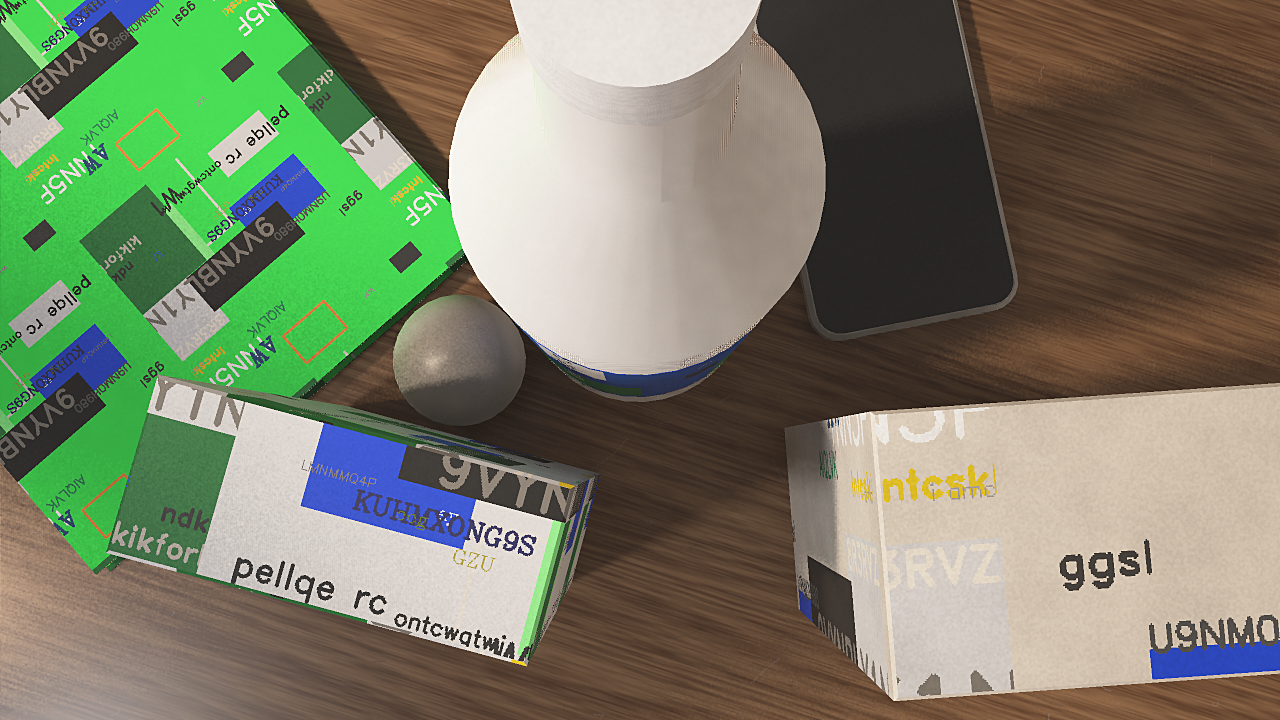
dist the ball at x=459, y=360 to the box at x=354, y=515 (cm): 14
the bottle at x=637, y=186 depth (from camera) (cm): 20
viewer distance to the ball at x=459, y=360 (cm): 40
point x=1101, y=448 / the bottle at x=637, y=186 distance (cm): 13
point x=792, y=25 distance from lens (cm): 45
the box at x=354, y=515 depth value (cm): 27
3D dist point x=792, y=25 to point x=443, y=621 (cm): 26
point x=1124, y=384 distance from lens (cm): 44
